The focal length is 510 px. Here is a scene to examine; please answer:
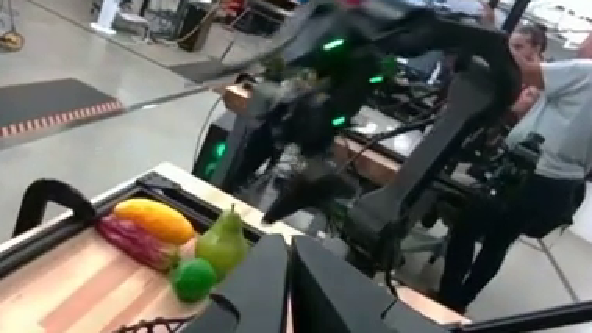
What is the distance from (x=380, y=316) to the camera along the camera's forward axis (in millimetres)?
70

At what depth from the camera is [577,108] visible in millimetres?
2330

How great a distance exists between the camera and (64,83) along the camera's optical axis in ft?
12.004

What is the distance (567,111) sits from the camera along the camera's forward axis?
235.2 centimetres

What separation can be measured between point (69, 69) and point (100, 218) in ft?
12.316

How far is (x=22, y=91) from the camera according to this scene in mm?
3233

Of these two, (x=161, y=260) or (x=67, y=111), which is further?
(x=67, y=111)

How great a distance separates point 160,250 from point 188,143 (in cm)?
305.4

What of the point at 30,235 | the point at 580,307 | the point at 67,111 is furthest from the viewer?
the point at 67,111

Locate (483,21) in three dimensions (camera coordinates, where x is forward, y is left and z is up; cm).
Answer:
(55.5, -19.7, 15.4)

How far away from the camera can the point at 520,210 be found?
2.424 metres

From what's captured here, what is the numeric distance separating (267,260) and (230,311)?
2.1cm

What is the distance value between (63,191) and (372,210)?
16.90 inches

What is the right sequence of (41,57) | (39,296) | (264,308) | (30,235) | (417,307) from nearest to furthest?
1. (264,308)
2. (39,296)
3. (30,235)
4. (417,307)
5. (41,57)

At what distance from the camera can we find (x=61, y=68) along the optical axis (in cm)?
394.7

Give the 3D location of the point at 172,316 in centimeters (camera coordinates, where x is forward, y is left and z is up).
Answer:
(58.7, 14.7, -17.8)

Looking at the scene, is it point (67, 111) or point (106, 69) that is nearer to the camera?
point (67, 111)

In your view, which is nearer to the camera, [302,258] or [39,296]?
[302,258]

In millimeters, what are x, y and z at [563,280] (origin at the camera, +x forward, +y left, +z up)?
(4091, -2057, -885)

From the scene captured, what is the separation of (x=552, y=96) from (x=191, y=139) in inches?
92.68

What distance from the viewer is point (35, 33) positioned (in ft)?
14.580

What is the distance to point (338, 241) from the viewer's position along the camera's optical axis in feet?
2.640

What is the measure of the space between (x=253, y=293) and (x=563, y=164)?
2623mm
